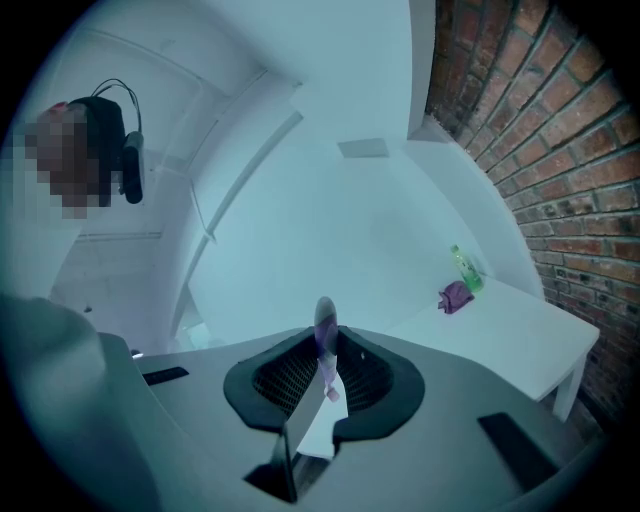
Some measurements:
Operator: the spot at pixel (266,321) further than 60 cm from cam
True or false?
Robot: true
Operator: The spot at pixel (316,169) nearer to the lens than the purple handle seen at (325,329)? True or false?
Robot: false
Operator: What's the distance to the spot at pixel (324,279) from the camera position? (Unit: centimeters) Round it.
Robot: 81
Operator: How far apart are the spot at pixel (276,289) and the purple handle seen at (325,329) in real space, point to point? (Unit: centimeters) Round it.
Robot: 92
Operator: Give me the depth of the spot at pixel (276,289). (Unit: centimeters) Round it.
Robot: 94
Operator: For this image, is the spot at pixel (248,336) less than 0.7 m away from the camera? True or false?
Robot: false
